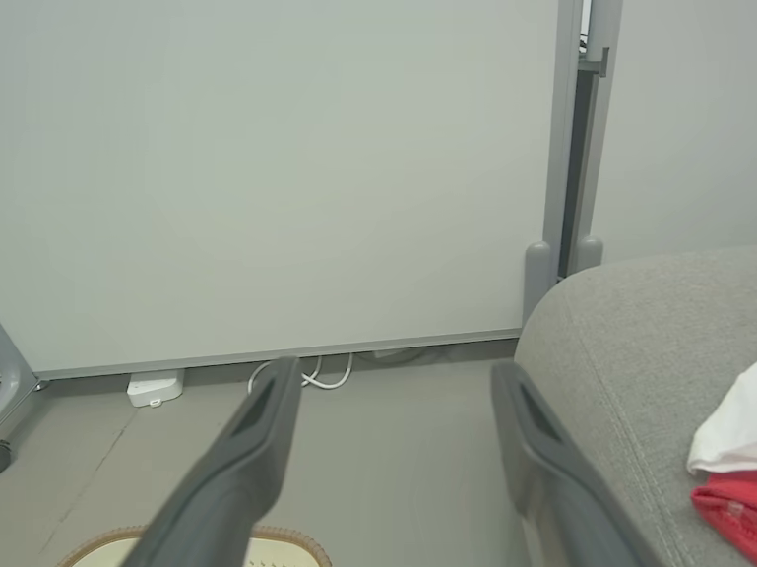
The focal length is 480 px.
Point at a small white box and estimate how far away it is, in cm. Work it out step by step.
Location: (156, 388)
Opposite edges: (127, 391), (182, 386)
Size in the image = √((182 − 127)² + (391 − 386)²) = 55 px
Physical size ≈ 10.1 cm
Depth = focal length × physical size ÷ size in the image = 480 × 10.1 ÷ 55 = 88.1 cm
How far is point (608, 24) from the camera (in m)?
0.577
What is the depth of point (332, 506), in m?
0.683
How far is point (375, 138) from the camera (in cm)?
65.7
